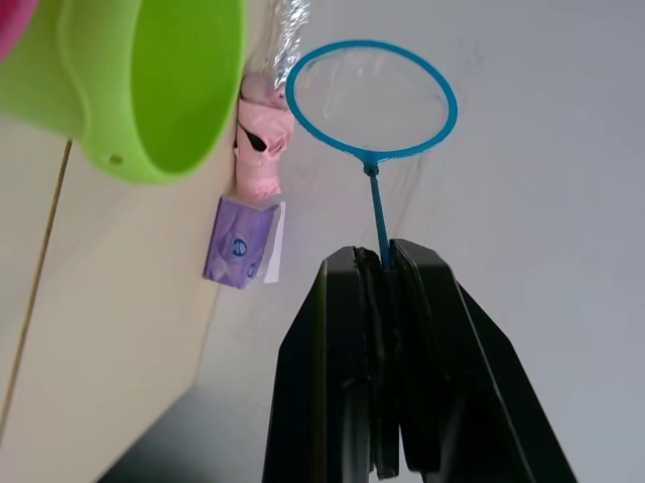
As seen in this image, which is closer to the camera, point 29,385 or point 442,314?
point 442,314

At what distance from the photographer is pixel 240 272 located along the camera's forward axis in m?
0.59

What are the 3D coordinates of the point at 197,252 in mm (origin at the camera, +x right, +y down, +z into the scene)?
(-170, 19, 534)

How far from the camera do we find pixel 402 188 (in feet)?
2.02

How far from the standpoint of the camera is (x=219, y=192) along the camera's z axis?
544mm

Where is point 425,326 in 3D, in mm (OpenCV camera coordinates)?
(16, 14, 63)

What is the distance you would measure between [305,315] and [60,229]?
0.26 meters

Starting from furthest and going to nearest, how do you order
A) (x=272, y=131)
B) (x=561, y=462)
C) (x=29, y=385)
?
(x=272, y=131) → (x=29, y=385) → (x=561, y=462)

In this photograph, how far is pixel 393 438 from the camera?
0.07m

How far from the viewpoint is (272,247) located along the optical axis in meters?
0.63

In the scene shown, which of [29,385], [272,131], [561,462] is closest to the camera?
[561,462]

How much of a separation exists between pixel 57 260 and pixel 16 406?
11.7 centimetres

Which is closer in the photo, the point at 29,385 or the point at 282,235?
the point at 29,385

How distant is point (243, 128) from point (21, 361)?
1.127ft

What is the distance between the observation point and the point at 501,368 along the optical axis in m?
0.06

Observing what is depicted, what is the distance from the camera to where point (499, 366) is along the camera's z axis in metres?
0.06

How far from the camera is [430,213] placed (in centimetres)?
61.7

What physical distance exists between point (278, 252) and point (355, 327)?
60.0cm

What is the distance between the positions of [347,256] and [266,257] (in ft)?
1.84

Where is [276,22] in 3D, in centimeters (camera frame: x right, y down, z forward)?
(-5.7, -27.1, 49.1)

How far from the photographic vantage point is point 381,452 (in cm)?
6.7
